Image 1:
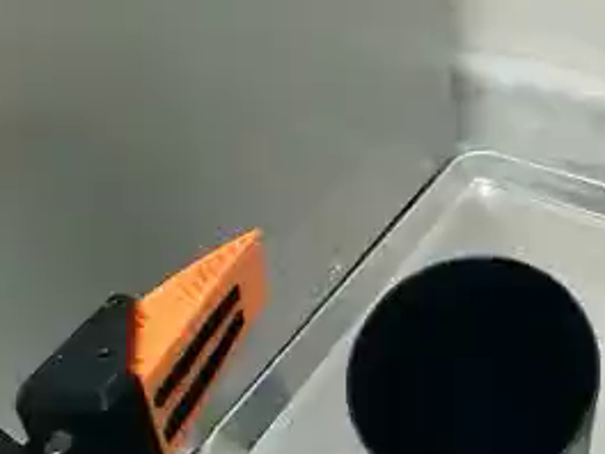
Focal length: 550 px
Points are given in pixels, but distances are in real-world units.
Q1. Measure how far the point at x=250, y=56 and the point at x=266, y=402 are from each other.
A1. It comes to 21.9 cm.

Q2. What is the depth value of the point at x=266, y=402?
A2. The camera is 39.1 cm from the point at x=266, y=402.

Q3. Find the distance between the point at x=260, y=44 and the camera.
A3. 28.9 cm.

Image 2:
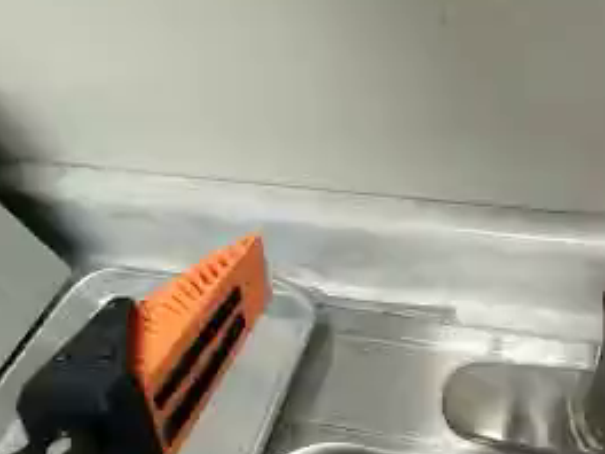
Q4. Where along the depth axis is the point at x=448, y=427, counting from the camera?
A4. The camera is 42.2 cm from the point at x=448, y=427.

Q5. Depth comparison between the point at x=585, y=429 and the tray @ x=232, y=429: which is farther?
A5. That's the tray @ x=232, y=429.

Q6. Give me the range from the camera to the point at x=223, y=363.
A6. Roughly 17.9 cm.

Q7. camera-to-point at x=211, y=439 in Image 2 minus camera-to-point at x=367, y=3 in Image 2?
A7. 17.9 cm behind.

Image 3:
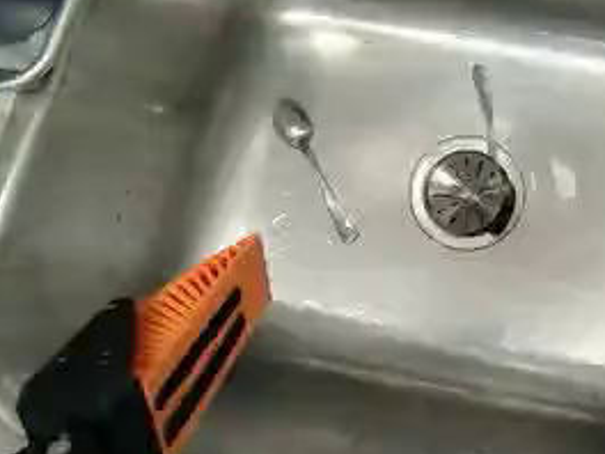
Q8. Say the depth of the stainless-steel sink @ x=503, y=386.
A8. Somewhere near 48.6 cm.

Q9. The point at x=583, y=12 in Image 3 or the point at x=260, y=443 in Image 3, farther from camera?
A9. The point at x=583, y=12 in Image 3 is more distant.

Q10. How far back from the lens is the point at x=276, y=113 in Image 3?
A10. Roughly 57.3 cm.

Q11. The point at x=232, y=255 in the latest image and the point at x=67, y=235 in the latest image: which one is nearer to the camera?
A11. Looks like the point at x=232, y=255 in the latest image.

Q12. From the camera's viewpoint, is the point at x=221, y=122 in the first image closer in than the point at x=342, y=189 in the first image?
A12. Yes.

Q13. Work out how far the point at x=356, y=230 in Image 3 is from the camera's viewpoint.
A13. 55.0 cm.

